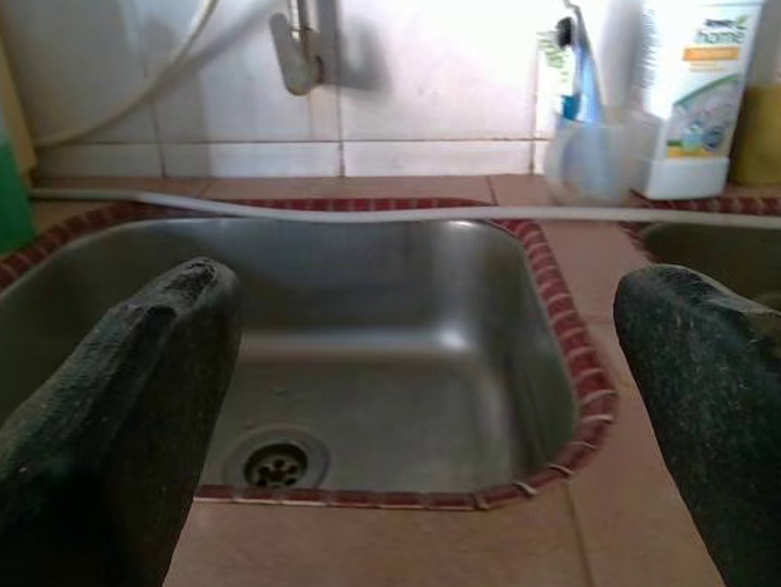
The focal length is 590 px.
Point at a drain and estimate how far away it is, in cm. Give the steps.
Location: (278, 465)
Edges: (245, 465), (308, 465)
Apparent size = 308 - 245 = 63 px
Real size: about 5.0 cm
Depth = focal length * real size / apparent size = 590 * 5.0 / 63 = 46.8 cm
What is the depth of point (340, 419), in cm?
50.6
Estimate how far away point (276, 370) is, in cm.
56.2
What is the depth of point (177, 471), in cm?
7.4
